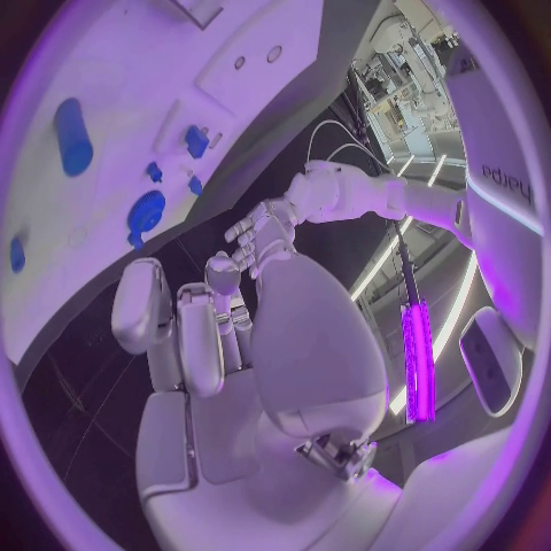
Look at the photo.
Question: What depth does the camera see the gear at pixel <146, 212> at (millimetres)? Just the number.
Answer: 160

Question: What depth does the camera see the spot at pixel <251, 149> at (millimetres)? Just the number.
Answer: 352

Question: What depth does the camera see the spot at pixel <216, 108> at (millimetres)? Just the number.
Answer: 137

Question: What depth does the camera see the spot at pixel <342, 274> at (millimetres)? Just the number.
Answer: 1259

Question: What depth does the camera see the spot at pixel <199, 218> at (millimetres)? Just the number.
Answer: 442

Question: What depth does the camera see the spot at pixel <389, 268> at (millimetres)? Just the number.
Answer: 2887

